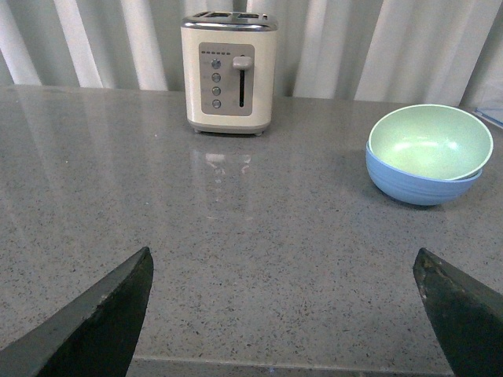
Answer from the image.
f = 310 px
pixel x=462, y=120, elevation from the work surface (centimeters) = 9.3
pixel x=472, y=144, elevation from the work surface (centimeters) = 7.1
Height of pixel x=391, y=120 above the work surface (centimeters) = 8.1
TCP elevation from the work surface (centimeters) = 14.2
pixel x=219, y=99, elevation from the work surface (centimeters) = 7.4
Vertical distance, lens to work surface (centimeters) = 21.4
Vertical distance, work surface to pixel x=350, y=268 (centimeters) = 0.0
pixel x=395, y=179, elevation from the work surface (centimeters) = 4.5
